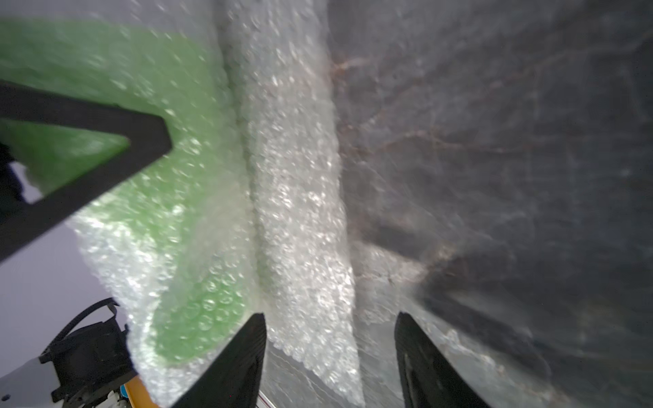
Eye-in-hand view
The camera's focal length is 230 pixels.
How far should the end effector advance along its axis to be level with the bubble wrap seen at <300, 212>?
approx. 2.2 inches
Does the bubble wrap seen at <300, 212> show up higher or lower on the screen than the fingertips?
higher
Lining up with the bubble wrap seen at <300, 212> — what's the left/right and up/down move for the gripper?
left: 0.7 inches, up: 0.8 inches
